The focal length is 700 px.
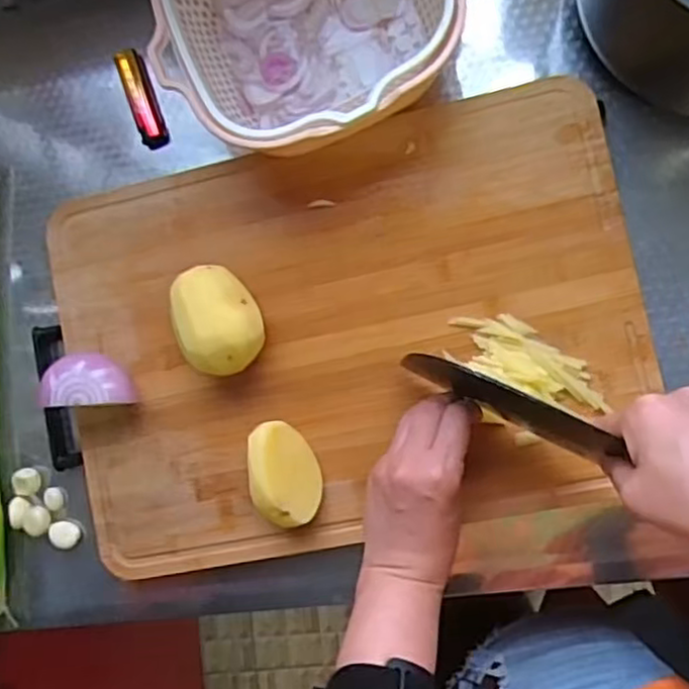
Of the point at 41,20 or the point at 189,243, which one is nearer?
the point at 189,243

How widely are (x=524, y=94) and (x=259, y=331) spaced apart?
0.884ft

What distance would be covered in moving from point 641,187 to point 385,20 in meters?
0.233

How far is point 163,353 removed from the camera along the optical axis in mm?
564

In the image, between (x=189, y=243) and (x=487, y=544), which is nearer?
(x=189, y=243)

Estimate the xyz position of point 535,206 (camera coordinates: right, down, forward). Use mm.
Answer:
(142, -103, 523)

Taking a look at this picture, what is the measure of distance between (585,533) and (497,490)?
0.170 meters

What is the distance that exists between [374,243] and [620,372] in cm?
20.5

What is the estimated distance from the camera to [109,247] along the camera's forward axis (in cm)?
57.0

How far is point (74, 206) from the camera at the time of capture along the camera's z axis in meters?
0.588

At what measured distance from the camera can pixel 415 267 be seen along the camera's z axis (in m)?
0.536

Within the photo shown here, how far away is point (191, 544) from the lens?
56.0 cm

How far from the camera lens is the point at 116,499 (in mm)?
568

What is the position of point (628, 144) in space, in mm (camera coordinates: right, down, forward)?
(213, -150, 528)

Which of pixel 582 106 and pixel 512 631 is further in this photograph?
pixel 512 631

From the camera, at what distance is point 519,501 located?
0.523 metres

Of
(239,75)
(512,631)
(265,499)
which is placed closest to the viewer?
(265,499)

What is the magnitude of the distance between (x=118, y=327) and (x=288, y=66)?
248 mm

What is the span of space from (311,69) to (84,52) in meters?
0.571

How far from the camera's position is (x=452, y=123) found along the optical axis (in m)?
0.542

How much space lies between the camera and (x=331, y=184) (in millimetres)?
552

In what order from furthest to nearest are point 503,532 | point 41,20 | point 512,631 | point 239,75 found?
point 41,20 > point 503,532 > point 512,631 > point 239,75

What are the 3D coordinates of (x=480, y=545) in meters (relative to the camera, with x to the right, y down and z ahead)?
(0.167, 0.246, 0.864)
